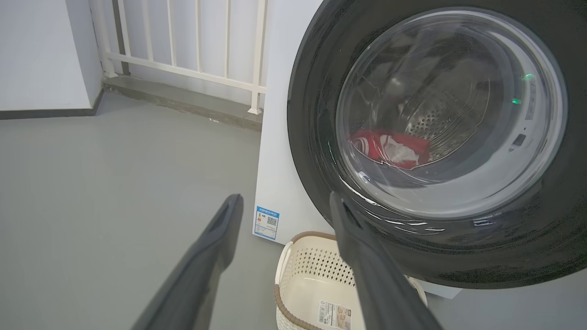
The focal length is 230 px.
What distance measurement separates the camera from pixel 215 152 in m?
0.974

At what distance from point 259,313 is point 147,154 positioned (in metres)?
0.741

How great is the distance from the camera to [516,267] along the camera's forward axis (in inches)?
15.56

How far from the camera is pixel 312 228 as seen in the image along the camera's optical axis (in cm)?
55.3

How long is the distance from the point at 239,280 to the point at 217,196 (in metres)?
0.302

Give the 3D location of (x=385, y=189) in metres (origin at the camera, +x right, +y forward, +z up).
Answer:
(0.195, 0.470, -0.067)

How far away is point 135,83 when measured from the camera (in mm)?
1286

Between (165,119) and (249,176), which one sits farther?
(165,119)

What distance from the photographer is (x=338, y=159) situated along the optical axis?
448 mm

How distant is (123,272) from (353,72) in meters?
0.641

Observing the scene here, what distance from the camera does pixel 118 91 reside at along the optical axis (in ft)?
4.256

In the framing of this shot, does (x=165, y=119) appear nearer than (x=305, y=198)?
No

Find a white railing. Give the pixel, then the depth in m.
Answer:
(183, 36), 1.103 m

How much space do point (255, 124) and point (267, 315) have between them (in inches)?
34.53

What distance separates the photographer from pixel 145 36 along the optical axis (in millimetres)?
1160

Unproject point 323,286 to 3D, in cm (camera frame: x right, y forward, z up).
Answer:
(7.6, 53.9, -31.3)

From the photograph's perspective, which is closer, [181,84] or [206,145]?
[206,145]

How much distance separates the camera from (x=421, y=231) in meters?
0.452
